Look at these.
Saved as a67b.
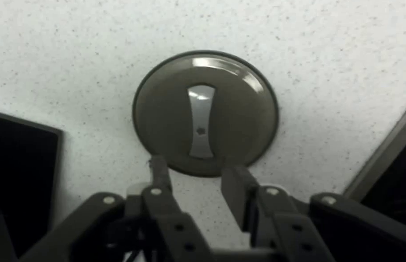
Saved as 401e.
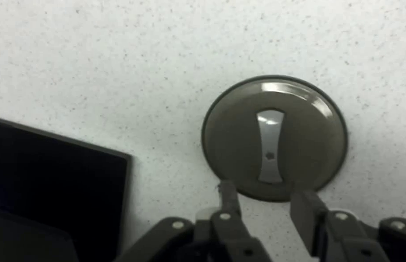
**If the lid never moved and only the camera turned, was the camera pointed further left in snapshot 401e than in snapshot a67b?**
yes

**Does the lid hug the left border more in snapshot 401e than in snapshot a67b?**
no

